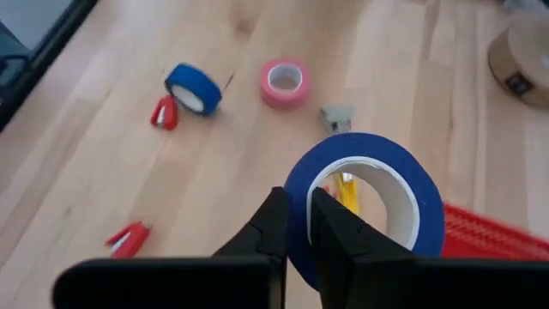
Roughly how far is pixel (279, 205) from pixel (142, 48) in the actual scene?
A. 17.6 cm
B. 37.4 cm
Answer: B. 37.4 cm
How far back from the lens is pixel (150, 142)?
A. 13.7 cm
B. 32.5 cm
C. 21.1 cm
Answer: B. 32.5 cm
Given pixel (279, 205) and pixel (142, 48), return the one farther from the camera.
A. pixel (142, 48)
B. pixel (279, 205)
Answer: A. pixel (142, 48)
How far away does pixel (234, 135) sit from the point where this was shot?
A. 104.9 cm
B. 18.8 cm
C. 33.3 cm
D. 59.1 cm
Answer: C. 33.3 cm
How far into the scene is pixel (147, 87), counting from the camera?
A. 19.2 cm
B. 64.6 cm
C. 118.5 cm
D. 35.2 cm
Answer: D. 35.2 cm
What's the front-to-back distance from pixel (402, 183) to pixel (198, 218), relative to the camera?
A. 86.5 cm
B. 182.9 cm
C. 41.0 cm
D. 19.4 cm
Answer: D. 19.4 cm
